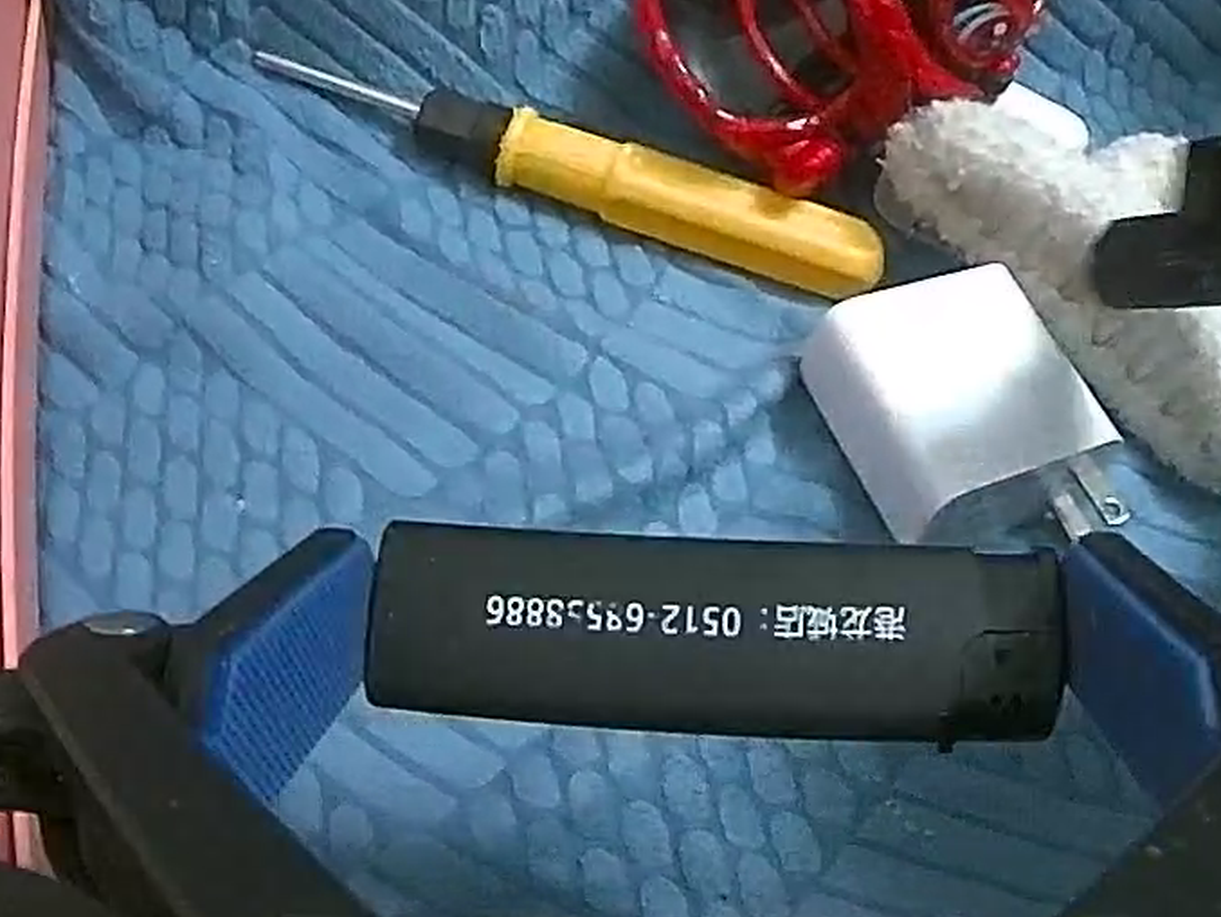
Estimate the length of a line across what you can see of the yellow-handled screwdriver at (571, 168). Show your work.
Physical span ≈ 16.4 cm
Opposite edges: (257, 65), (880, 269)
Span in the image = √((880 − 257)² + (269 − 65)²) = 656 px
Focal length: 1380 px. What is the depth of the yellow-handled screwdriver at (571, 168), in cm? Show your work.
Distance = focal length × physical span ÷ span in the image = 1380 × 16.4 ÷ 656 = 34.5 cm
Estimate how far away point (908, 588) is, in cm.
13.9
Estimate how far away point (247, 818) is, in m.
0.074
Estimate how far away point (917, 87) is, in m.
0.316
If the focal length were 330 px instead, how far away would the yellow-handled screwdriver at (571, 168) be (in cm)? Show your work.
Distance = focal length × physical span ÷ span in the image = 330 × 16.4 ÷ 656 = 8.2 cm
